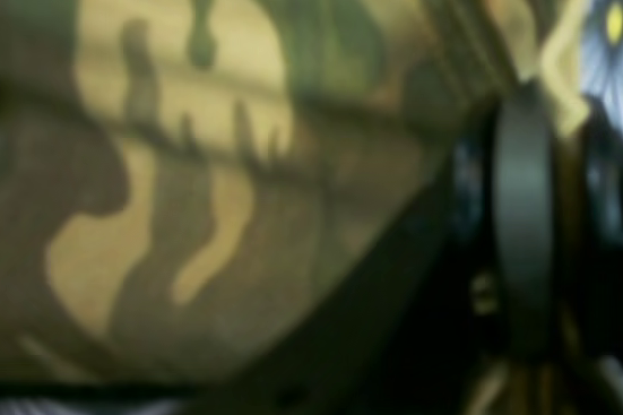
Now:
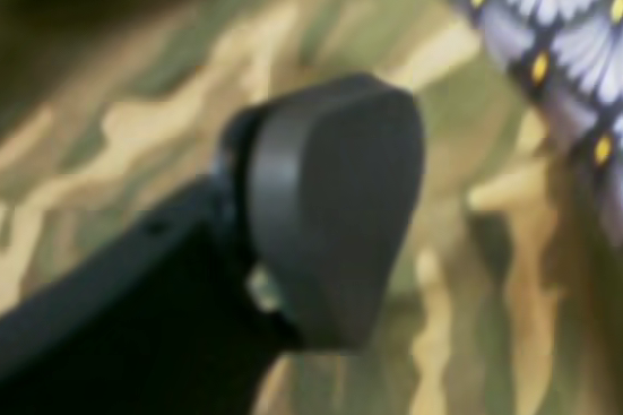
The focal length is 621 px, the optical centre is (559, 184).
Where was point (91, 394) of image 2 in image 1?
on the gripper
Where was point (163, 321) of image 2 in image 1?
on the gripper
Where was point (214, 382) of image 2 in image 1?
on the gripper
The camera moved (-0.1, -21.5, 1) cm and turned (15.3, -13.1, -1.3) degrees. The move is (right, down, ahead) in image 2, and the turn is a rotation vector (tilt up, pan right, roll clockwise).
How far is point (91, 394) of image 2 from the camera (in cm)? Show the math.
Match in image 1: it moves with the camera, so can't triangulate
Depth by eye ≈ 5.7 cm
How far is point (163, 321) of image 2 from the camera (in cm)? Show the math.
Match in image 1: it moves with the camera, so can't triangulate
Depth by eye ≈ 6.5 cm
